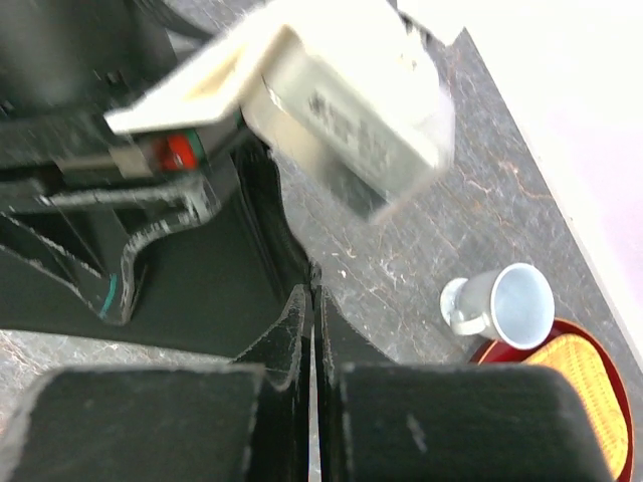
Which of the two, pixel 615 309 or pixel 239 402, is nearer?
pixel 239 402

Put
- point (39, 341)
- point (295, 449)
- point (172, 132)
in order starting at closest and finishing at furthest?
point (295, 449), point (172, 132), point (39, 341)

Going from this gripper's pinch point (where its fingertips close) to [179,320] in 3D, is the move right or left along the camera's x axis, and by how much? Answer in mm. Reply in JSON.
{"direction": "left", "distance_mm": 61}

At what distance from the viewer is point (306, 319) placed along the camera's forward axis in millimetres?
110

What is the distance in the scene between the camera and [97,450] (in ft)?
0.099

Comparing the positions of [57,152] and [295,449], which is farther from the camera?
[57,152]

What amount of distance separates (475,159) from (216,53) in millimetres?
515

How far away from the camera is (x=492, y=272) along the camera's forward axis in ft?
1.354

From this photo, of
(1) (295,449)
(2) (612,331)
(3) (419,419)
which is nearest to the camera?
(3) (419,419)

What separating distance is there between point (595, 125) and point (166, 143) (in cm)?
59.4

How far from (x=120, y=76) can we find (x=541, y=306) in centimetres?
44.1

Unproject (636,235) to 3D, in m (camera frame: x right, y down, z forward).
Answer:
(0.440, -0.009, 0.540)

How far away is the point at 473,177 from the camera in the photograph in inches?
20.52

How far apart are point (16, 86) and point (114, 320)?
0.358 ft

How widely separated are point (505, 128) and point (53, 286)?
569 millimetres

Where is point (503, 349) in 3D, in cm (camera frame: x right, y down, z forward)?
(23.0, 13.5, 48.8)

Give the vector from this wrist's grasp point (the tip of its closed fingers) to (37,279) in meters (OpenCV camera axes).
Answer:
(-0.128, -0.003, 0.030)

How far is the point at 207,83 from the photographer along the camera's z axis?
0.075 m

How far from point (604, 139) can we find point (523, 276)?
0.253m

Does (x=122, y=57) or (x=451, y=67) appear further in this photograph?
(x=451, y=67)

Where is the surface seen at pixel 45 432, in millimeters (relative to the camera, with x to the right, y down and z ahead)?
(-22, 15, 31)

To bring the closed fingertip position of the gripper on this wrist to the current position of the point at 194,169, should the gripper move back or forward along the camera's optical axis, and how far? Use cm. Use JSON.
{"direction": "back", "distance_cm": 5.0}

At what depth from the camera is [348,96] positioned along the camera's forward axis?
7.2cm

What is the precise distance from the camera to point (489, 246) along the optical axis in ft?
1.695

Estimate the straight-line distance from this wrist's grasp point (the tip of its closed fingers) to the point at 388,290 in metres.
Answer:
0.317

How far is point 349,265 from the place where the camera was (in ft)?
1.442

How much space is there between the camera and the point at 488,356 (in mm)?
476
